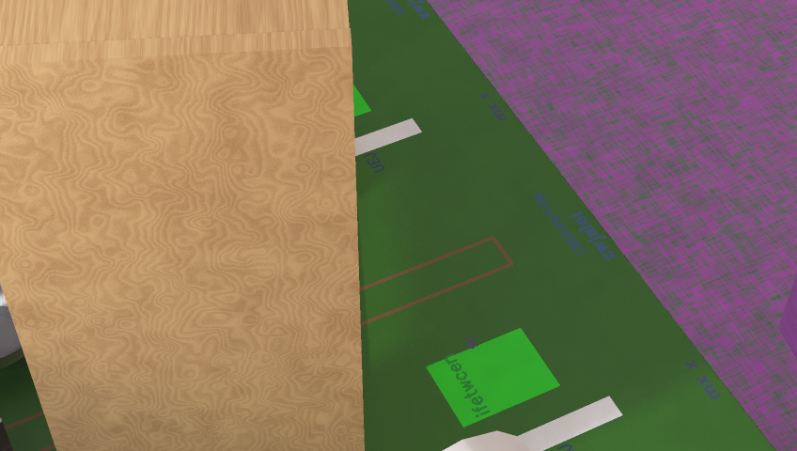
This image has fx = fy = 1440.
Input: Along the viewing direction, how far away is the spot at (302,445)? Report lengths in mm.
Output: 1000
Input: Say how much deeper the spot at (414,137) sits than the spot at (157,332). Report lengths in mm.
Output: 502
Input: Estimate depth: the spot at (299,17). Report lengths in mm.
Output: 736
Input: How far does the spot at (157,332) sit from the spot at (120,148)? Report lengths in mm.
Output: 163
